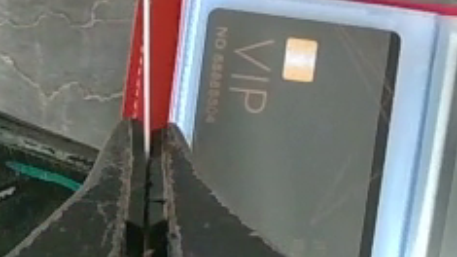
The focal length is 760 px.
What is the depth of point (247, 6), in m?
0.205
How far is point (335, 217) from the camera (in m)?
0.204
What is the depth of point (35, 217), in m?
0.192
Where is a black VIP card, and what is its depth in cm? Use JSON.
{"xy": [292, 104], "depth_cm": 20.4}
